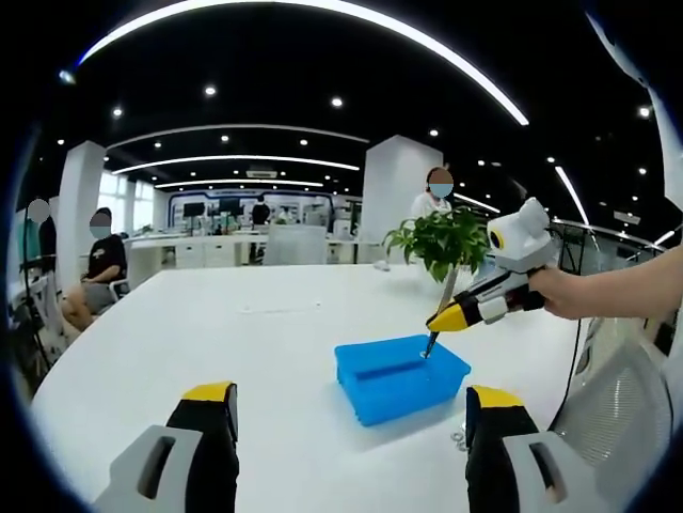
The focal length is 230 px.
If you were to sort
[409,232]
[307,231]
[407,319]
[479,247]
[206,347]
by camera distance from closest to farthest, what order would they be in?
[206,347]
[407,319]
[479,247]
[409,232]
[307,231]

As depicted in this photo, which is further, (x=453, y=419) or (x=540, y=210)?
(x=453, y=419)

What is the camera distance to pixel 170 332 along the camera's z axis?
354mm

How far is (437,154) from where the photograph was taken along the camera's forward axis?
303.1 cm

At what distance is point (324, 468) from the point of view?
0.543 ft

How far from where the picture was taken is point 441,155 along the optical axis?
3058 mm

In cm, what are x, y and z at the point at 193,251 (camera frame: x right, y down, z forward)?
(-180.8, -30.7, 206.6)

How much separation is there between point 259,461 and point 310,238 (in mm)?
1568

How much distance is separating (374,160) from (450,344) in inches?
143.92

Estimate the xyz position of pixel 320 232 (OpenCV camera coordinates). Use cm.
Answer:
(-24.9, -34.7, 165.1)

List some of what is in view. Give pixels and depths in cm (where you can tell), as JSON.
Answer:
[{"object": "tweezers", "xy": [432, 340]}, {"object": "white table", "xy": [215, 332], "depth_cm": 39.8}, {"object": "blue container", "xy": [397, 399], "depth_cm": 22.4}]

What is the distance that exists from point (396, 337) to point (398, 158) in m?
3.066

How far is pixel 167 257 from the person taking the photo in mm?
2438

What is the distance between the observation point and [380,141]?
334.1cm

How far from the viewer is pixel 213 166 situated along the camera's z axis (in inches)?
162.16

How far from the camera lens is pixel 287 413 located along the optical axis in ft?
0.782

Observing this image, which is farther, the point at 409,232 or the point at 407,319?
the point at 409,232

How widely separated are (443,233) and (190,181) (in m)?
6.046
